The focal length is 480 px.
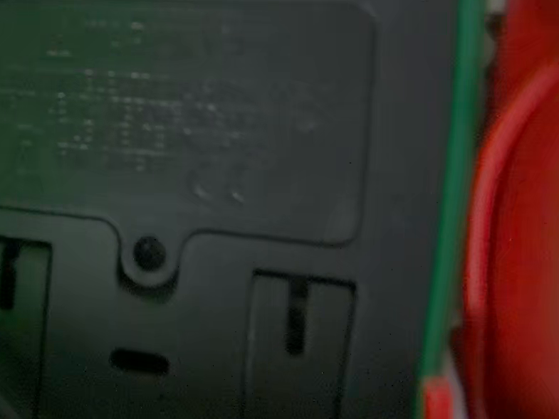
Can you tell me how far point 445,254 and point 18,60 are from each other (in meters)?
0.067

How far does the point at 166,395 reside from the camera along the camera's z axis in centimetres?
7.2

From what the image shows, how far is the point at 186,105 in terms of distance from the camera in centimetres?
6.9

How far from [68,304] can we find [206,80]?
0.124 feet

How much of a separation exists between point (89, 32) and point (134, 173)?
0.071 ft

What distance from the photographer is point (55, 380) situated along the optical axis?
6.9 centimetres

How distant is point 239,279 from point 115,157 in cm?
2.5

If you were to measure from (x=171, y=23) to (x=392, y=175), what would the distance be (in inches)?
1.46

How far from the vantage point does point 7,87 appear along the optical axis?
2.57 inches

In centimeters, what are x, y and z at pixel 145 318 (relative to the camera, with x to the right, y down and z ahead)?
(-2.0, 1.5, 7.0)

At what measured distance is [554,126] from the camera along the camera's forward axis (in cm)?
7.8

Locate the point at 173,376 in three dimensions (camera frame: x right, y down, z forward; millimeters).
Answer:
(-16, 23, 72)

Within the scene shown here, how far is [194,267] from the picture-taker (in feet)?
0.232

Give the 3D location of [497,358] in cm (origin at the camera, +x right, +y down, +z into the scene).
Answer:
(3.0, 2.0, 8.5)

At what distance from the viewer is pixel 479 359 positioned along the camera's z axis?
0.281 feet

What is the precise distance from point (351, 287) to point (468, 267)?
0.018 metres

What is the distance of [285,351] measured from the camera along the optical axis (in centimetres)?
7.4

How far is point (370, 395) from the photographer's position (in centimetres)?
7.6
